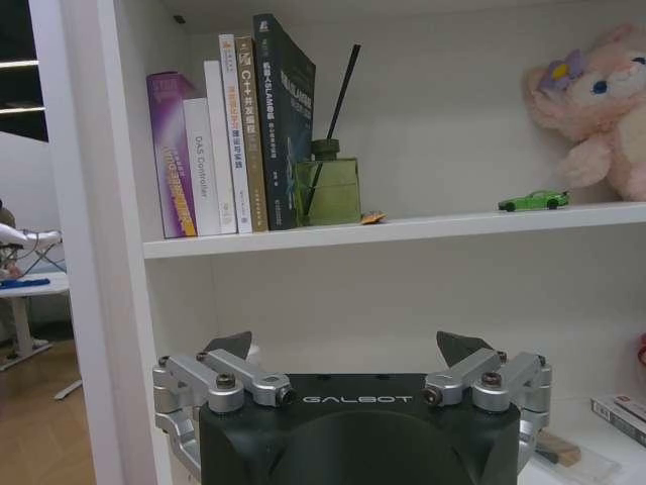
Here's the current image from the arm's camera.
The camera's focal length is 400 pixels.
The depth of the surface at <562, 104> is 60.0 cm.
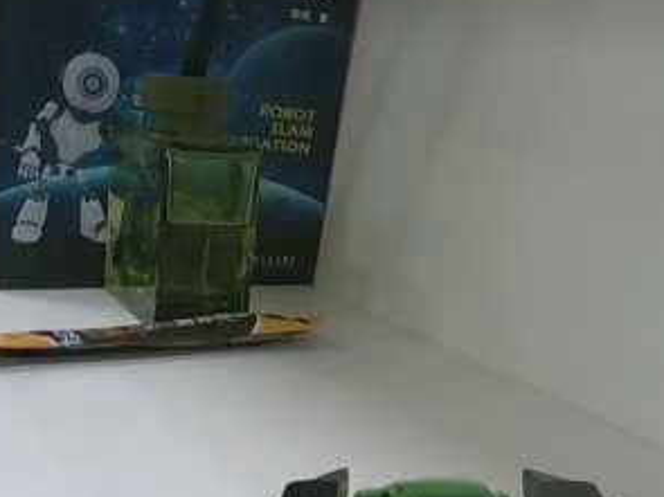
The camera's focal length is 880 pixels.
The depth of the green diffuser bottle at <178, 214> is 40.1 cm.
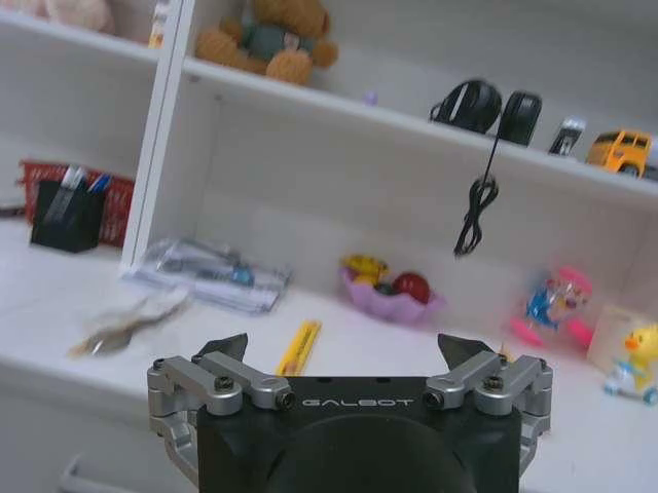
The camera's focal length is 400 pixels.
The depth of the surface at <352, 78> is 84.7 cm.
